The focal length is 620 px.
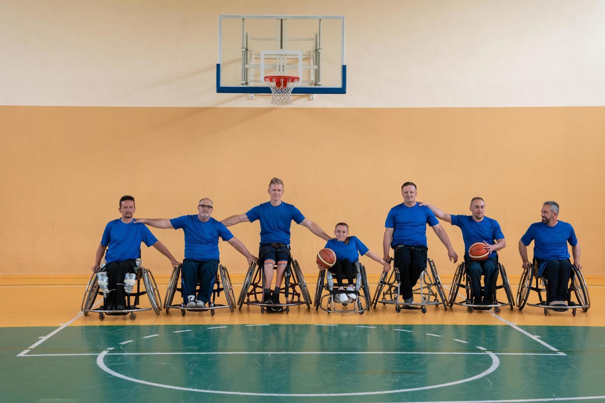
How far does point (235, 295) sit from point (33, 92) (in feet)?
14.1

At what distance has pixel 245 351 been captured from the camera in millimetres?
4602

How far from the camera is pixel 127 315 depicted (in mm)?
6125

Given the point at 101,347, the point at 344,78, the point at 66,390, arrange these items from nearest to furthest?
the point at 66,390
the point at 101,347
the point at 344,78

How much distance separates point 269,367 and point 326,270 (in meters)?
2.23

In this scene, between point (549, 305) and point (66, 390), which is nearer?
point (66, 390)

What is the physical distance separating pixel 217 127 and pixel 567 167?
5.13 m

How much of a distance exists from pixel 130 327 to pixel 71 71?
16.1 feet

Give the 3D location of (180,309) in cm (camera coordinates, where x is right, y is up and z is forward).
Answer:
(-123, -109, 624)

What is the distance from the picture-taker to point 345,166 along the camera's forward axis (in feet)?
29.6

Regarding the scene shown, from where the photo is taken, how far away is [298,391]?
3.64 meters

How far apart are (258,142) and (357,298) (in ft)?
11.8

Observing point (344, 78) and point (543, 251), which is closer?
point (543, 251)

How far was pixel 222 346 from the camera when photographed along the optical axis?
15.6 feet

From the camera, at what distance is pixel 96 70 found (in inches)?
352

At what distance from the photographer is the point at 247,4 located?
9000mm

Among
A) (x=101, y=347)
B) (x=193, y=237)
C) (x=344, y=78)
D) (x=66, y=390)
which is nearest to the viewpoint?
(x=66, y=390)

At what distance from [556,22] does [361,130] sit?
325 centimetres

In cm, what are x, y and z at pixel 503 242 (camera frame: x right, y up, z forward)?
(204, -41, 630)

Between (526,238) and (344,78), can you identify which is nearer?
(526,238)

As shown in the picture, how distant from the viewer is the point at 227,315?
6117 mm

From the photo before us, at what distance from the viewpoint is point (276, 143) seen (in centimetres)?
902

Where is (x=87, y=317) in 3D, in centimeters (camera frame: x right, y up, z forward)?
(-209, -113, 600)
